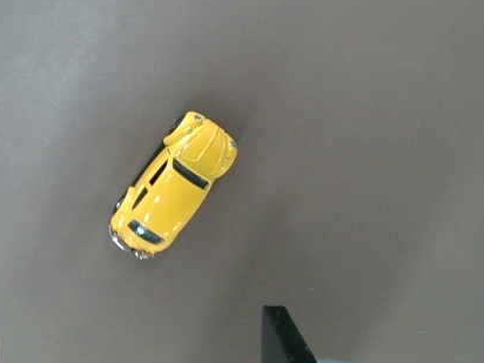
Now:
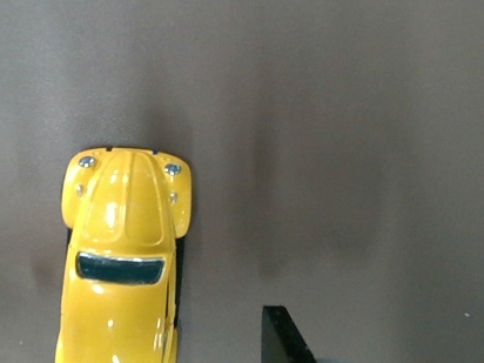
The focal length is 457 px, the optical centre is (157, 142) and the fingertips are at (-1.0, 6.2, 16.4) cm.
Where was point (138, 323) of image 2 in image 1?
[185, 204]
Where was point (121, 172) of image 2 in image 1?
[211, 133]
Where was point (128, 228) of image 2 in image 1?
[201, 160]
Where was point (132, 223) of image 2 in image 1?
[204, 159]
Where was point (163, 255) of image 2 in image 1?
[209, 180]
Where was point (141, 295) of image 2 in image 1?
[193, 191]
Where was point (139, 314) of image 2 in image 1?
[187, 199]
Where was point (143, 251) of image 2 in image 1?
[202, 174]
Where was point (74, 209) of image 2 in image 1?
[179, 137]
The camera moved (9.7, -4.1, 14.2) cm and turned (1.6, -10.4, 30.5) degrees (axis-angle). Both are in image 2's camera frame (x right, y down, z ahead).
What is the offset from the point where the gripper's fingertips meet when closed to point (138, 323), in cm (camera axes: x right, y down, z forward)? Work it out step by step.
Match in image 1: (185, 204)
Lens distortion: small
Corrected for the turn = (185, 204) rotated by (-1.6, 10.4, -30.5) degrees = (299, 173)
Disparity in x = 299 − 138 = 161 px
Pixels from centre = 299 − 157 = 142 px
Depth = (focal length × move right − pixels from centre × move ahead) ÷ disparity = (457 × 9.7 − 142 × 14.2) ÷ 161 = (4432.9 − 2016.4) ÷ 161 = 2416.5 ÷ 161 = 15.0 cm
Right of the camera = (x − centre x) × depth ÷ focal length = (138 − 157) × 15.0 ÷ 457 = -0.6 cm
Down from the camera = (y − centre y) × depth ÷ focal length = (323 − 142) × 15.0 ÷ 457 = 5.9 cm
Offset = (right, down, depth) − fingertips = (-0.6, 5.9, 15.0) − (-1.0, 6.2, 16.4) = (0.4, -0.3, -1.4) cm
If I closed now, would that point be between the fingertips? yes
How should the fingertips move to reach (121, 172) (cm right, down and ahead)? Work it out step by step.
Match in image 1: (211, 133)
Lens distortion: small
Corrected for the turn = (211, 133) rotated by (-1.6, 10.4, -30.5) degrees = (285, 96)
Disparity in x = 285 − 121 = 164 px
Pixels from centre = 285 − 157 = 128 px
Depth = (focal length × move right − pixels from centre × move ahead) ÷ disparity = (457 × 9.7 − 128 × 14.2) ÷ 164 = (4432.9 − 1817.6) ÷ 164 = 2615.3 ÷ 164 = 15.9 cm
Right of the camera = (x − centre x) × depth ÷ focal length = (121 − 157) × 15.9 ÷ 457 = -1.3 cm
Down from the camera = (y − centre y) × depth ÷ focal length = (172 − 142) × 15.9 ÷ 457 = 1.0 cm
Offset = (right, down, depth) − fingertips = (-1.3, 1.0, 15.9) − (-1.0, 6.2, 16.4) = (-0.3, -5.2, -0.5) cm
If I closed now, would that point be between the fingertips? no
